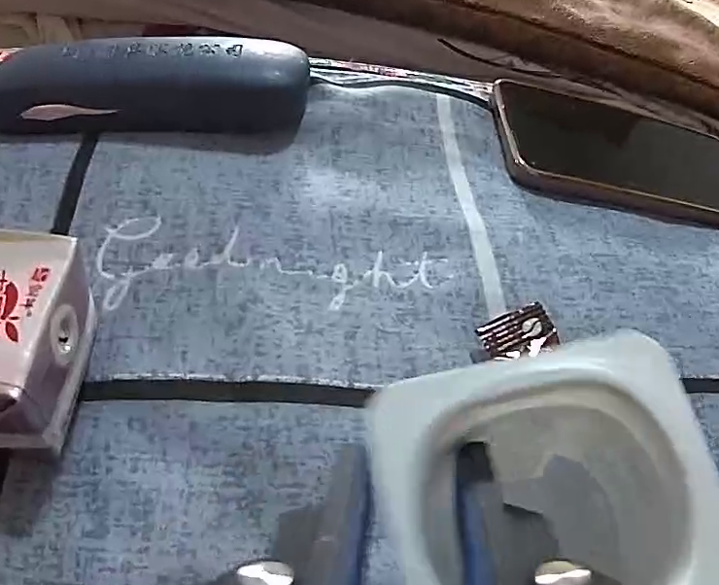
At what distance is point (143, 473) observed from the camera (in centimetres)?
14.5

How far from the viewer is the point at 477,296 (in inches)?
7.97

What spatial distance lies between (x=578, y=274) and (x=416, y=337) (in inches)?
2.94

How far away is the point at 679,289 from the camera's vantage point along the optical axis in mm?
225

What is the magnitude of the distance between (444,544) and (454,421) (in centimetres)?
2.4

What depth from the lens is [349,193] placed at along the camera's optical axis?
8.84 inches

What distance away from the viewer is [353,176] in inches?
9.22

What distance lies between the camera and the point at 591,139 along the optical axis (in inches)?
10.89

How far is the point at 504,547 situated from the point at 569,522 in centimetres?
3.5

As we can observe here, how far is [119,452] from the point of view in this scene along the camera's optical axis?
148 mm

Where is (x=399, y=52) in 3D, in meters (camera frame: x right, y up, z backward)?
(0.035, 0.224, -0.528)

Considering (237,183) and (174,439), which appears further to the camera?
(237,183)

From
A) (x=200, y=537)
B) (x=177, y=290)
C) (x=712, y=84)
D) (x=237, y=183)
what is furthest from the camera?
(x=712, y=84)

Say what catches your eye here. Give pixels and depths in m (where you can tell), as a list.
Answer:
- phone (633,158): 0.275 m
- dark glasses case (148,86)
- white yogurt cup (575,464): 0.115 m

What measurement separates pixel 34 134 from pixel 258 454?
0.558ft

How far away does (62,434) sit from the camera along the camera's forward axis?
0.471ft

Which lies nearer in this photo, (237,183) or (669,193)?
(237,183)

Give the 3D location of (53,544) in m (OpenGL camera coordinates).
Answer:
(-0.079, -0.062, -0.128)
